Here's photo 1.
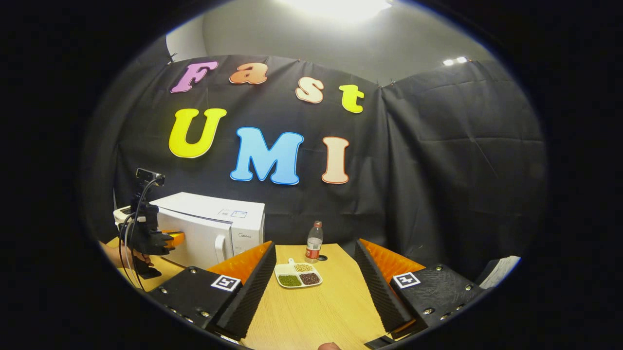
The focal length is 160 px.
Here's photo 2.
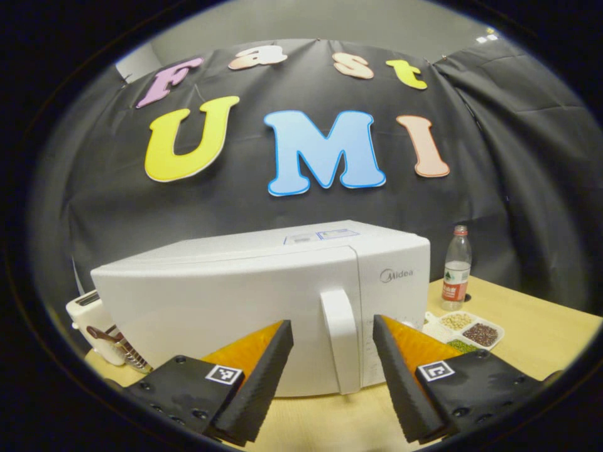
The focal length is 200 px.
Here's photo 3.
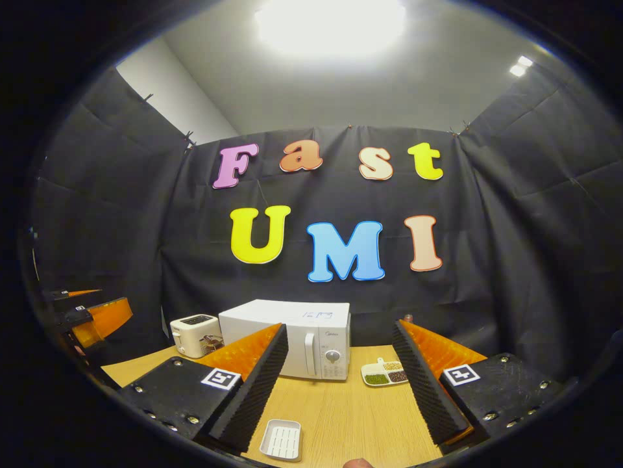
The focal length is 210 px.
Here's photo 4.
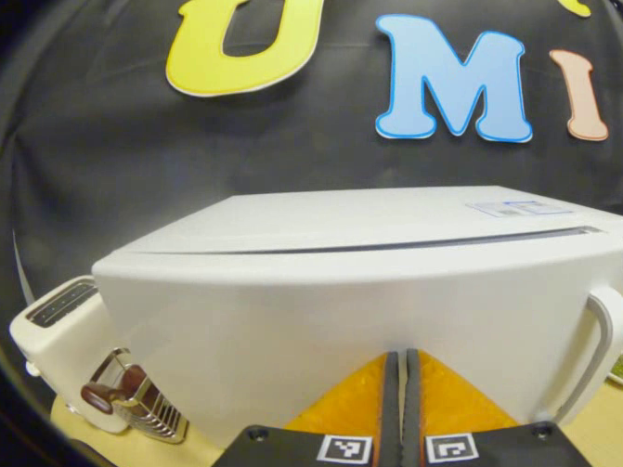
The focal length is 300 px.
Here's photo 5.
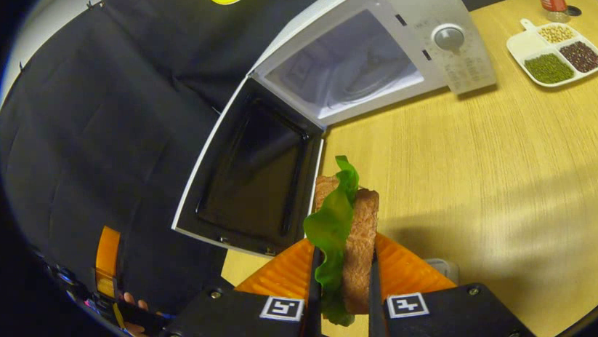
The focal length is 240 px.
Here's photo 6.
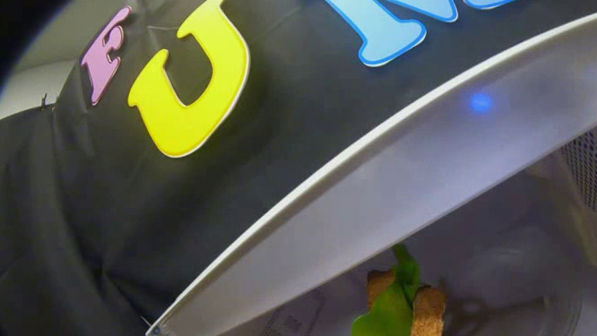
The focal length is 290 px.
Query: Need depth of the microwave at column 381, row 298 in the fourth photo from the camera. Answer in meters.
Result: 0.130 meters
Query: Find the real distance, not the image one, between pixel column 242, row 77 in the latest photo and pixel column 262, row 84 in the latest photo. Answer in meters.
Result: 0.037 meters
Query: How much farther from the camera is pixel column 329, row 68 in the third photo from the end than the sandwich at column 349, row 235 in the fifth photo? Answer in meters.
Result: 0.344 meters
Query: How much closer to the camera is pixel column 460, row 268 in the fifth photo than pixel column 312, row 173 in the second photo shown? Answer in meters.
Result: 0.366 meters
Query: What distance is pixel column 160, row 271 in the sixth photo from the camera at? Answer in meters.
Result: 0.591 meters
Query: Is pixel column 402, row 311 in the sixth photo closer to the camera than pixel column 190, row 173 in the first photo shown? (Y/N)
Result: Y
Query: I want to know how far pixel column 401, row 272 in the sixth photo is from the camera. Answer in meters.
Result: 0.115 meters
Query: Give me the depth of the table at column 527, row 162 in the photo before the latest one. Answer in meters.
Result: 0.179 meters
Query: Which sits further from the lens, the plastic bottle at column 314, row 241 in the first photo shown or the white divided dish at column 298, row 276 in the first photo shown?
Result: the plastic bottle
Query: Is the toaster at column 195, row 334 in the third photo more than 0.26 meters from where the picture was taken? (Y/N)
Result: Y
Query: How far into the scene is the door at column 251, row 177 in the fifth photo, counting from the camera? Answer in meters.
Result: 0.363 meters
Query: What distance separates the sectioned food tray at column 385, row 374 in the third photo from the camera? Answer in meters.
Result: 0.479 meters
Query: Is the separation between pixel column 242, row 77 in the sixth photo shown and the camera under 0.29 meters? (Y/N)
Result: N
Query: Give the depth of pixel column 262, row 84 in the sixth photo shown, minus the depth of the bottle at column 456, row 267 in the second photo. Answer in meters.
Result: 0.122 meters
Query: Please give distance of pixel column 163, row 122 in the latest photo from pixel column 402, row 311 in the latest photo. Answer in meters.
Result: 0.565 meters
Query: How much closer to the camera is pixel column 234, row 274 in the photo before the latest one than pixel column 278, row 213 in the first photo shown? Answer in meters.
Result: 0.204 meters
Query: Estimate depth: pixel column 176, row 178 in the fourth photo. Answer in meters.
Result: 0.505 meters
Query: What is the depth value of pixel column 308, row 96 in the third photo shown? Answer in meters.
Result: 1.944 meters
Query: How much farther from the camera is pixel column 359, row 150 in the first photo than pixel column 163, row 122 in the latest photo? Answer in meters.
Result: 0.374 meters
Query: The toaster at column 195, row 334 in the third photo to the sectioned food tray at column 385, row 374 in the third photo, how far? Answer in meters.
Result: 0.653 meters
